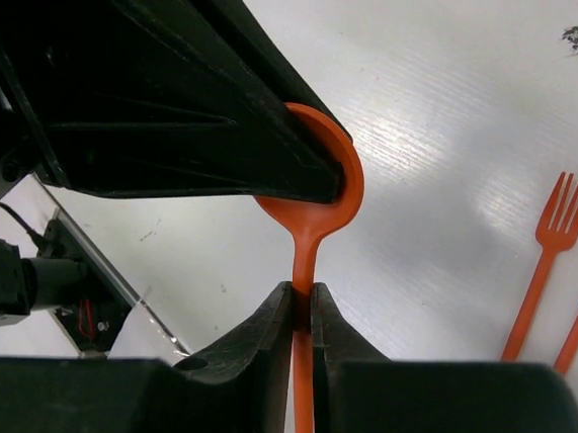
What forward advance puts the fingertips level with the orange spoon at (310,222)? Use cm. Counting only the direction the gripper points, the orange spoon at (310,222) is ahead of the jaw tips by 0.8 centimetres.
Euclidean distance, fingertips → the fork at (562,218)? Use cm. The straight-line distance between the gripper tips and the fork at (562,218) is 18.8 centimetres.
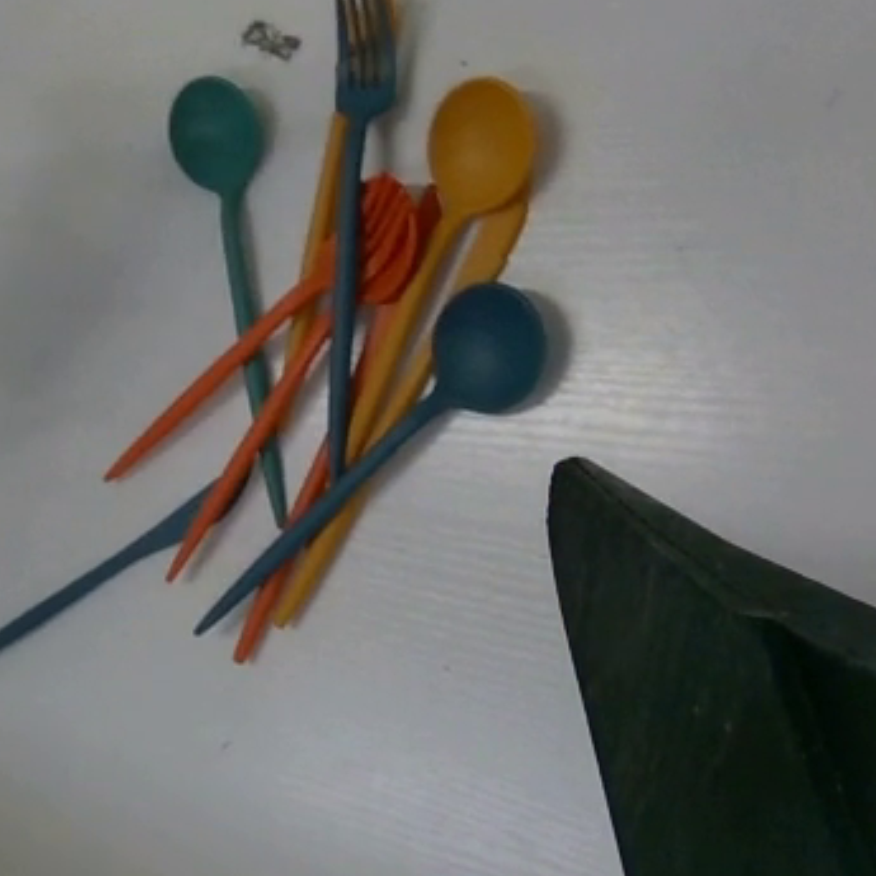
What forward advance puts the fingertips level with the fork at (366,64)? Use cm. Counting only the direction the gripper points, the fork at (366,64) is ahead of the jaw tips by 22.8 centimetres.
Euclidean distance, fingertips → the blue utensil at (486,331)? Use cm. The straight-line distance between the gripper tips and the blue utensil at (486,331) is 18.2 centimetres.
